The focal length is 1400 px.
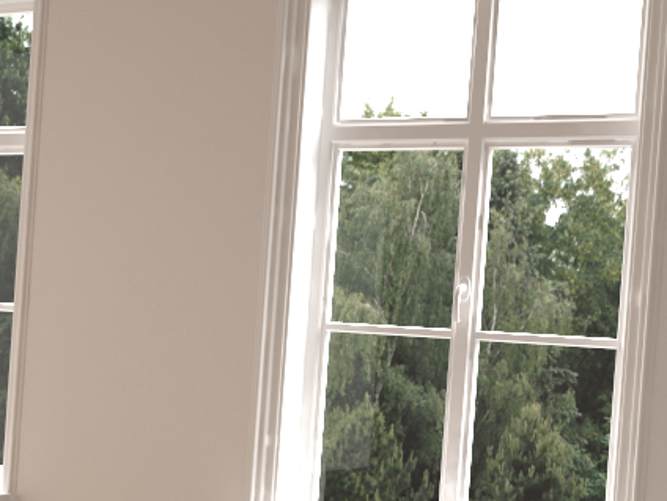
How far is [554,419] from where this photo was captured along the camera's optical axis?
13.8 feet

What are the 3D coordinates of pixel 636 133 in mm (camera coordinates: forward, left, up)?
(4160, -867, 333)

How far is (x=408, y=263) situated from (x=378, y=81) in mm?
601

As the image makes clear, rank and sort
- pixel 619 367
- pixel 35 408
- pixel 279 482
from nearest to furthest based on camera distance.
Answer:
pixel 619 367 → pixel 279 482 → pixel 35 408

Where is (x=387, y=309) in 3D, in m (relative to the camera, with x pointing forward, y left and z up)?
(4.48, -0.17, -0.19)

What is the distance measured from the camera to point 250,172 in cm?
450

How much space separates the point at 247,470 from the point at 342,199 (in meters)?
0.93

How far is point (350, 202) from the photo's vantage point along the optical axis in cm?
457

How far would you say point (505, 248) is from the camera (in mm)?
4328

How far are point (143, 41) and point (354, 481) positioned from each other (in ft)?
5.34

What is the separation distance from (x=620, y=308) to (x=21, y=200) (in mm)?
2130

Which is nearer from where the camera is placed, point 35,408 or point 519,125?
point 519,125

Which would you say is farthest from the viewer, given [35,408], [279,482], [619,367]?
[35,408]

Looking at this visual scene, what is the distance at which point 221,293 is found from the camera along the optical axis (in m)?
4.51

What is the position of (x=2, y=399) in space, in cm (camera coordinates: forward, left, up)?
(512, 124, -55)

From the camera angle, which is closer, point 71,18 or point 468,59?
point 468,59

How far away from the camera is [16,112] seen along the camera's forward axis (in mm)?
5208

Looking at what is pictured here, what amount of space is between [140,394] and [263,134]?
3.12ft

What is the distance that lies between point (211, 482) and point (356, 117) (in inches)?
50.1

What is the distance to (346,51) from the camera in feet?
15.1

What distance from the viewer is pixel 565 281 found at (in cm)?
424

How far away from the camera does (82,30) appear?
4844 millimetres
